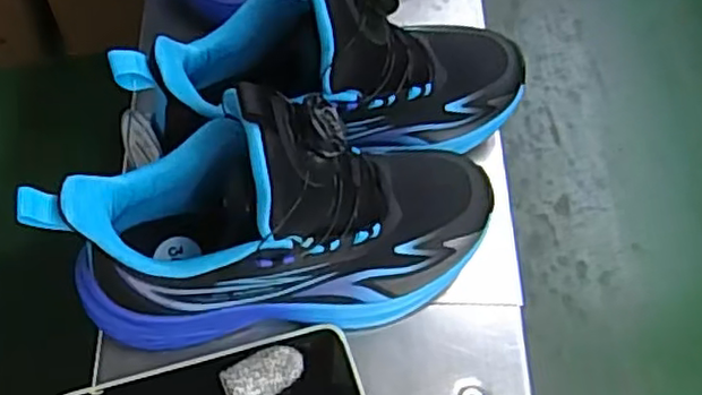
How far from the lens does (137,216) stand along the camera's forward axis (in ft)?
1.241

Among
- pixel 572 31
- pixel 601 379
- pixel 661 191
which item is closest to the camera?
pixel 601 379

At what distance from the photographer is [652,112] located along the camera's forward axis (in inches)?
20.47

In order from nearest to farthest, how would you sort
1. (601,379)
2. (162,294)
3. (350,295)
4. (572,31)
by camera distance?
(162,294) < (350,295) < (601,379) < (572,31)

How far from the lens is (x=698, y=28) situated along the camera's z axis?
0.556 m

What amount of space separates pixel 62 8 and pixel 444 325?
3.399 feet

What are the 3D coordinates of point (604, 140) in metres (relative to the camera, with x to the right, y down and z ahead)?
(0.164, -0.037, 0.510)

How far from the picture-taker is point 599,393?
1.405 feet

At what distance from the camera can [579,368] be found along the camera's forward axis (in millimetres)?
434

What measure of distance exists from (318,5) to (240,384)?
18.7 centimetres

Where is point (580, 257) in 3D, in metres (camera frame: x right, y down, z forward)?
(0.137, 0.037, 0.467)

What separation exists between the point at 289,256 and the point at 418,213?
0.281 feet

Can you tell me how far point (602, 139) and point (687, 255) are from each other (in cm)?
9.0

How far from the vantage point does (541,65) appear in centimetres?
53.4

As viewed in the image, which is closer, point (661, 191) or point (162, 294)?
point (162, 294)

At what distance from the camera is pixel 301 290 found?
0.369m

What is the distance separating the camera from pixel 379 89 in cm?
38.1

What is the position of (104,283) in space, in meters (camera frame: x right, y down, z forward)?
(-0.126, 0.044, 0.357)

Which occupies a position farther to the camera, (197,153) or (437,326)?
(437,326)

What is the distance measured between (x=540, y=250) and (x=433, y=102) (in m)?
0.123

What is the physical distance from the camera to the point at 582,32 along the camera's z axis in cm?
55.0

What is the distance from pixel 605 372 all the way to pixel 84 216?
0.303 metres

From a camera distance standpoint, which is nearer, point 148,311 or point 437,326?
point 148,311
